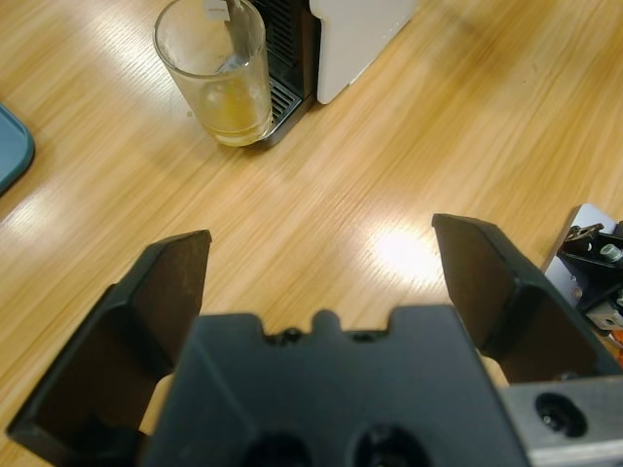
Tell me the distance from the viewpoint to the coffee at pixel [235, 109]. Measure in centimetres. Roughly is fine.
About 22 centimeters.
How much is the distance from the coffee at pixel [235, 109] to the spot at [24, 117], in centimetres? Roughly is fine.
About 24 centimeters.
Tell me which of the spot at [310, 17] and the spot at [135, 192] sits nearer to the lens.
The spot at [310, 17].
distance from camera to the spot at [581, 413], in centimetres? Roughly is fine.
About 5 centimeters.
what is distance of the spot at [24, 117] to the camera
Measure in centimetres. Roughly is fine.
About 28 centimeters.
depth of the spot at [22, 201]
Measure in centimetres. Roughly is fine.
About 26 centimeters.
